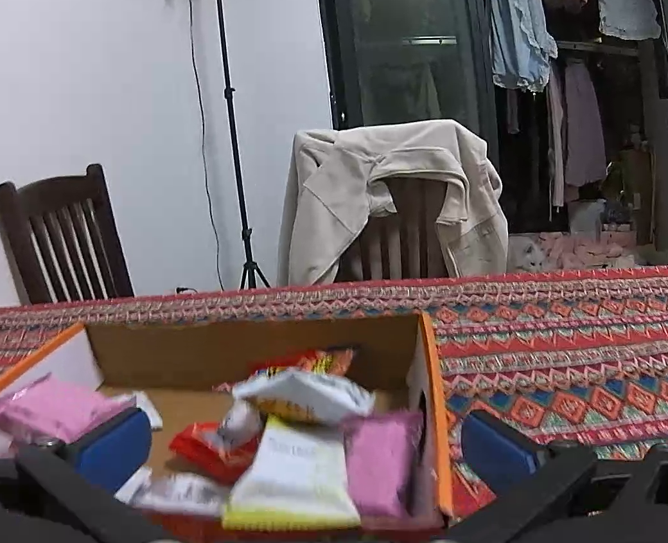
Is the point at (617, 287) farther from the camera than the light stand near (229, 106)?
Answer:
no
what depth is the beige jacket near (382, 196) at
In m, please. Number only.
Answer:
1.174
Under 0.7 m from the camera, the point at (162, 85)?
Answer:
no
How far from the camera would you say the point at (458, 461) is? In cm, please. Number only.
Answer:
29.7
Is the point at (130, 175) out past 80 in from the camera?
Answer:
no
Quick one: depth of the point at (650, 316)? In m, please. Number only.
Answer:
0.478
